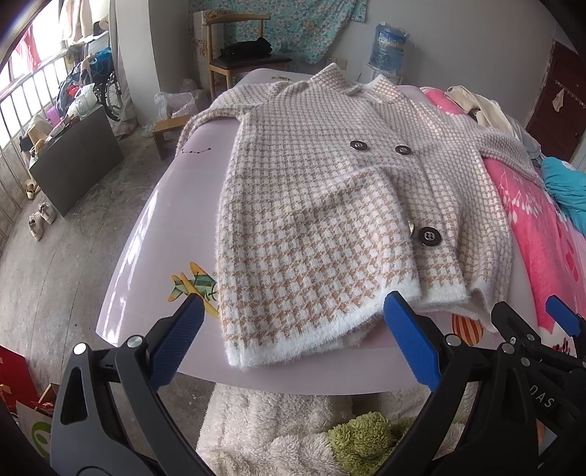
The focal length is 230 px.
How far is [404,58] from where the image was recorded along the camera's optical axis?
1.268 m

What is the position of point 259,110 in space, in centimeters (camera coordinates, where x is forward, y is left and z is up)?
(36.8, 6.5, 22.7)

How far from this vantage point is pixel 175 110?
116.9 cm

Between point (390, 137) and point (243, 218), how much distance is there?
0.295 metres

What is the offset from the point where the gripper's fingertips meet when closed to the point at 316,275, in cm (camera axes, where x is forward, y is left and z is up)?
(6.9, -2.0, -0.3)

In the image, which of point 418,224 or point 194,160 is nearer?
point 418,224

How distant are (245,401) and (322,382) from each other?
0.249 feet

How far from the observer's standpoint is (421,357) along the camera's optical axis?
0.067 metres

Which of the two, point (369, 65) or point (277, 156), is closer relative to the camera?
point (277, 156)

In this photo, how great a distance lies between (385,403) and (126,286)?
1.032 ft

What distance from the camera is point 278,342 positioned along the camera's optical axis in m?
0.169

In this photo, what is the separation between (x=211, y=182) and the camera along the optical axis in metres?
0.275

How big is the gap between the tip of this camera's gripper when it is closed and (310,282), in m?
0.068

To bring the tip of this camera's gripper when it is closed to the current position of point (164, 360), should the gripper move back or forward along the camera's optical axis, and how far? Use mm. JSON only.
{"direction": "back", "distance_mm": 66}

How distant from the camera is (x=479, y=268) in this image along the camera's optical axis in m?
0.194

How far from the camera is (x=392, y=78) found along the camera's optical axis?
1281 mm

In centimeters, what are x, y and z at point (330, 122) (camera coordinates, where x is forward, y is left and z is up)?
(36.6, -6.5, 19.9)

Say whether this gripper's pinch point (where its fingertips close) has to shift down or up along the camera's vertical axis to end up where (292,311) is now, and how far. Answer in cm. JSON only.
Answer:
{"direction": "down", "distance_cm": 3.2}

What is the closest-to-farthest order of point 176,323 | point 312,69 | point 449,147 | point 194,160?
point 176,323, point 194,160, point 449,147, point 312,69

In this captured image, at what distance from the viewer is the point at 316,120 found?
0.366m

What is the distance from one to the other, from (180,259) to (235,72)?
3.632 ft

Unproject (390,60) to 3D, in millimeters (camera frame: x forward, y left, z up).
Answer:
(1190, -713, 1280)

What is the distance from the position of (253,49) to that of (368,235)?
1309 millimetres

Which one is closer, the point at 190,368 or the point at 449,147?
the point at 190,368

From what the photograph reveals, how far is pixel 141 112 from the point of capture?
46.11 inches

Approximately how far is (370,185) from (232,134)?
237 millimetres

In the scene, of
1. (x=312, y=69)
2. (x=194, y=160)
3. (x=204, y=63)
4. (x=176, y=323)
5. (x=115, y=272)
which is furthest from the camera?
(x=312, y=69)
